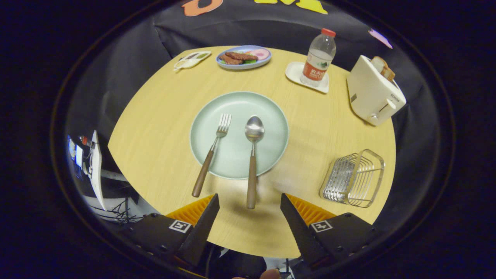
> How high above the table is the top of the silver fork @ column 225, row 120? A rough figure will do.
6 centimeters.
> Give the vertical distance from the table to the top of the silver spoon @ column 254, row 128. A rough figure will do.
5 centimeters.
